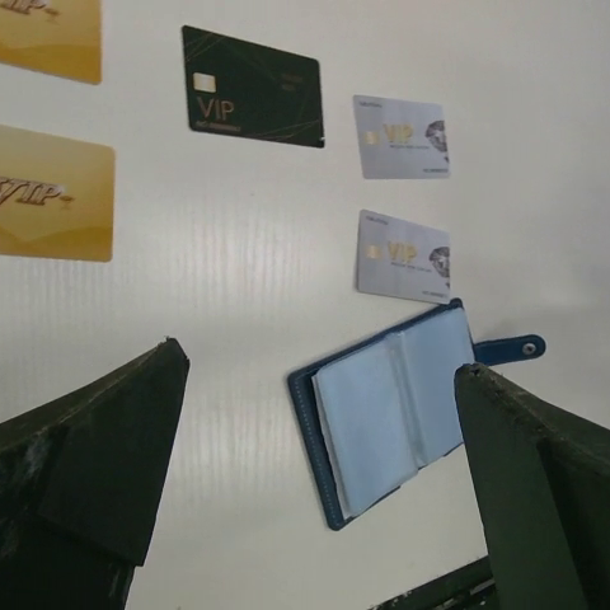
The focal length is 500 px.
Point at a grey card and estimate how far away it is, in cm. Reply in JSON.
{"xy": [403, 136], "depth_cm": 34.4}
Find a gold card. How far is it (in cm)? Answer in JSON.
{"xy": [13, 191], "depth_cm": 20.8}
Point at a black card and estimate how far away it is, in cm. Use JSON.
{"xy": [256, 92], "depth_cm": 27.7}
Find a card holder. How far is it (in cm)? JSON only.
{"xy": [400, 356], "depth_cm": 33.0}
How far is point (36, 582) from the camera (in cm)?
8.1
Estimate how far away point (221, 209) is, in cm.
26.4
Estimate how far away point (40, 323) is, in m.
0.21
